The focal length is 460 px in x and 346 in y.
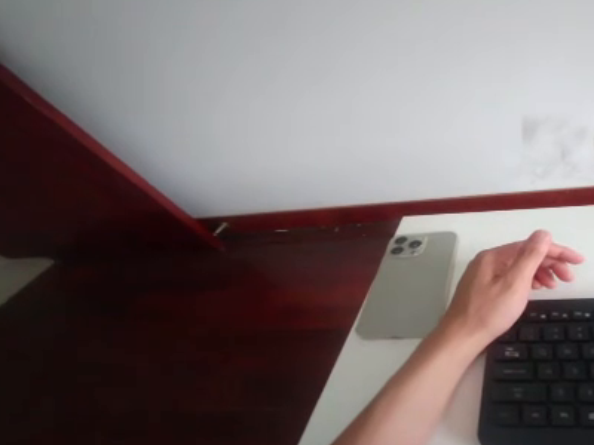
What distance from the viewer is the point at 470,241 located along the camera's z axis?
472mm

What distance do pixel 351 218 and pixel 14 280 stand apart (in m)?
1.61

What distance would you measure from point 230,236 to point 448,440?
74.26 inches

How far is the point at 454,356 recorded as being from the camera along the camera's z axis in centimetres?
31.6

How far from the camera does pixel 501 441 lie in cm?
28.5

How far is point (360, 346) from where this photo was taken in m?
0.43

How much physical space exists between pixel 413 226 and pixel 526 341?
244 mm

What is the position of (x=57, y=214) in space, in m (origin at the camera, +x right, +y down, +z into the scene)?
(-0.772, -0.040, 2.151)

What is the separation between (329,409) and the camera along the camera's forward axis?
0.39 m

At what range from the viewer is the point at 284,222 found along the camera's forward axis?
80.09 inches

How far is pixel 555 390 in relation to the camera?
28.2 centimetres

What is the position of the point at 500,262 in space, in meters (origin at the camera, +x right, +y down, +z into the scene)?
(0.150, 0.042, 0.335)

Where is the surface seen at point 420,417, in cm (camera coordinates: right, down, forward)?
(7.8, 17.4, 30.7)

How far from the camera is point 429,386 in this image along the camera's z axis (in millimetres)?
311

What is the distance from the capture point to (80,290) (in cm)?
207.6
